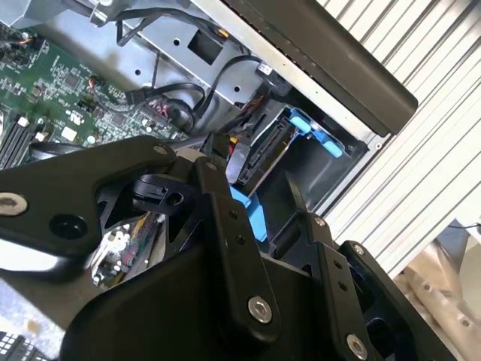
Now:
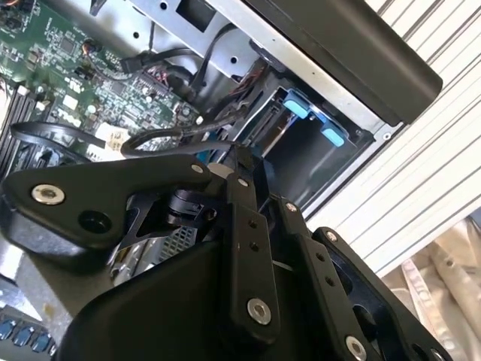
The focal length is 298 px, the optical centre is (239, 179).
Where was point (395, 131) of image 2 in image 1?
[385, 141]
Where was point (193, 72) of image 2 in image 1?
[191, 105]
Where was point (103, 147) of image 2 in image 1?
hidden
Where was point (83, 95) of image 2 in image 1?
[83, 127]
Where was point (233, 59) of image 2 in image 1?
[236, 88]
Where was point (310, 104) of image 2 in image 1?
[311, 121]
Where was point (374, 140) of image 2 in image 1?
[368, 149]
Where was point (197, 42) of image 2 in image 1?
[205, 73]
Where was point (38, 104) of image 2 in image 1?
[38, 134]
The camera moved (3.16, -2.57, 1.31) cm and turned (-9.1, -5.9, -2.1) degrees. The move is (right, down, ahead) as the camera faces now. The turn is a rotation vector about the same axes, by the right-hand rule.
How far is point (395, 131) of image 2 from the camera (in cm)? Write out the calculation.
Same point in image 1: (385, 141)
Lens distortion: small
With the camera's turn undone = (385, 141) rotated by (9.1, 5.9, 2.1) degrees = (433, 94)
Parallax in x = 433 - 395 = 38 px
Pixels from centre = 433 - 239 = 194 px
Depth = (focal length * move right - pixels from centre * move ahead) / parallax = (298 * 3.16 - 194 * 1.31) / 38 = (941.68 - 254.14) / 38 = 687.54 / 38 = 18.1 cm
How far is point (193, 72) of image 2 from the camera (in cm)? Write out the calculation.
Same point in image 1: (191, 105)
Lens distortion: small
With the camera's turn undone = (191, 105) rotated by (9.1, 5.9, 2.1) degrees = (224, 52)
Parallax in x = 224 - 193 = 31 px
Pixels from centre = 224 - 239 = -15 px
Depth = (focal length * move right - pixels from centre * move ahead) / parallax = (298 * 3.16 - (-15) * 1.31) / 31 = (941.68 - (-19.65)) / 31 = 961.33 / 31 = 31.0 cm
